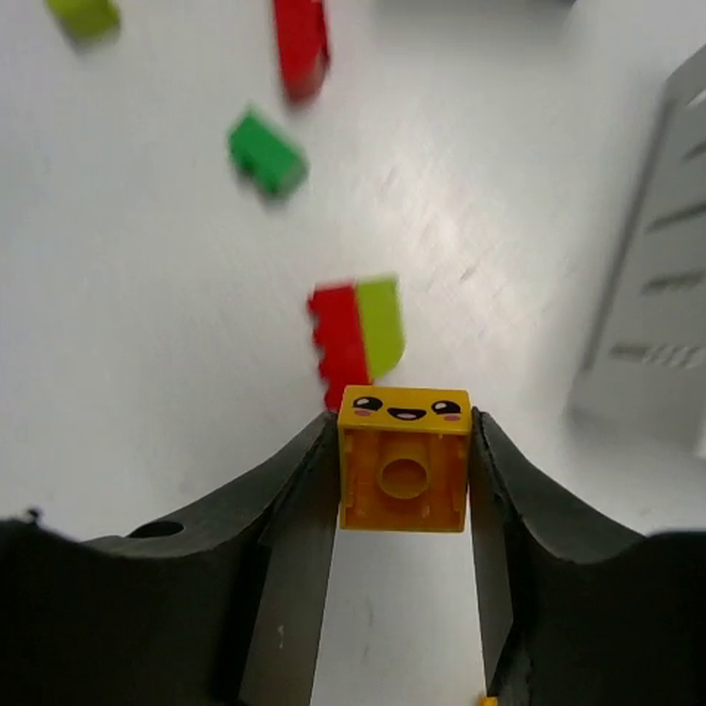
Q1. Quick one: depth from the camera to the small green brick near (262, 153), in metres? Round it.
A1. 0.26 metres

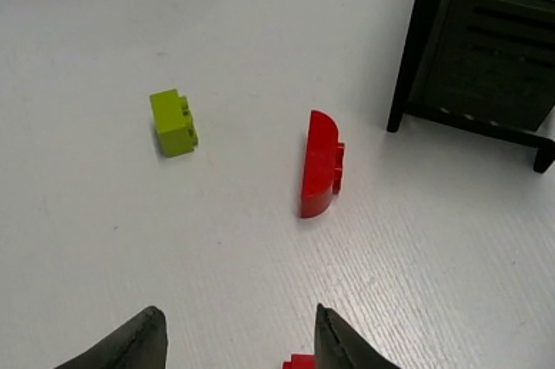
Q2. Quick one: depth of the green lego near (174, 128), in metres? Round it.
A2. 0.37 metres

